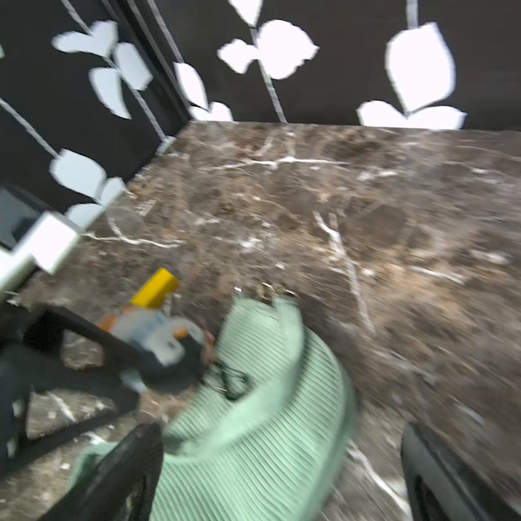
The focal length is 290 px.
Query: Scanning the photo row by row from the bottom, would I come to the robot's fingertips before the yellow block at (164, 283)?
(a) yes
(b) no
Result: a
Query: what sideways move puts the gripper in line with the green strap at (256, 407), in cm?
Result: 1.6 centimetres to the left
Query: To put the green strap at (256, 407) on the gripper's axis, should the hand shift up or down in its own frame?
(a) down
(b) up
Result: a
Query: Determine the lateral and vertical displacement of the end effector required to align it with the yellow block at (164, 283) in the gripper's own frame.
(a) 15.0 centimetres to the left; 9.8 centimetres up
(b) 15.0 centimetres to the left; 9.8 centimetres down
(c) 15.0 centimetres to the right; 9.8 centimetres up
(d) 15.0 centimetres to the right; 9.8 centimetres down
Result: b
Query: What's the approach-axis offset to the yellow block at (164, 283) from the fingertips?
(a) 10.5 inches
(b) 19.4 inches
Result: a
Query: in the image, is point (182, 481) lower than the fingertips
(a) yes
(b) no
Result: a
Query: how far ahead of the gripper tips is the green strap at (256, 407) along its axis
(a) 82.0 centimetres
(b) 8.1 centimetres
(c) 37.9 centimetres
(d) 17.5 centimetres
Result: b
